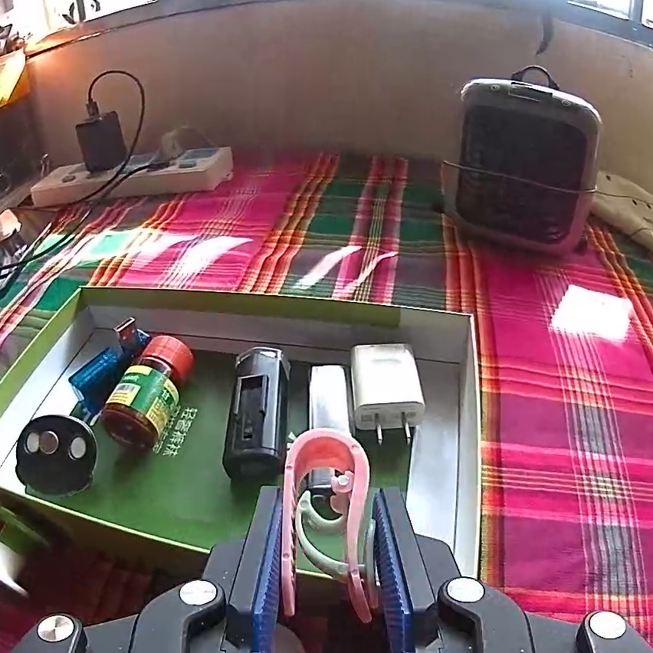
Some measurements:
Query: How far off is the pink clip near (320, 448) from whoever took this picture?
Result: 4.8in.
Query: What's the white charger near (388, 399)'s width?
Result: 1.3in.
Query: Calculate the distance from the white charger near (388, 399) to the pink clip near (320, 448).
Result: 3.9in.
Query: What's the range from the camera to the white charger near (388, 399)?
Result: 8.5in.
